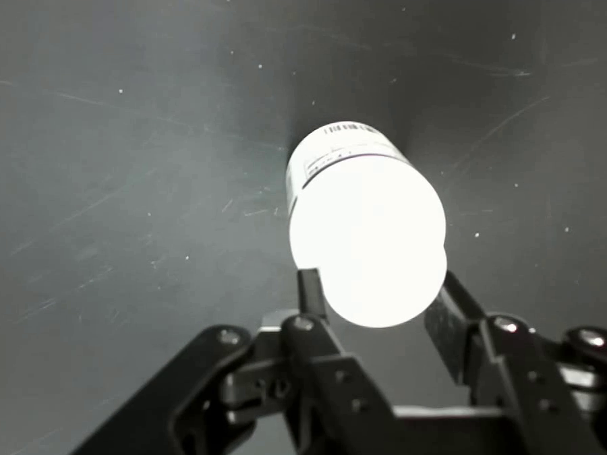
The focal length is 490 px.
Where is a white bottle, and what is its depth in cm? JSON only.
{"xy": [365, 206], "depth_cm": 15.8}
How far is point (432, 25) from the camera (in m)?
0.22
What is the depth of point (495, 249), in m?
0.26
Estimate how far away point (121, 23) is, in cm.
21.6
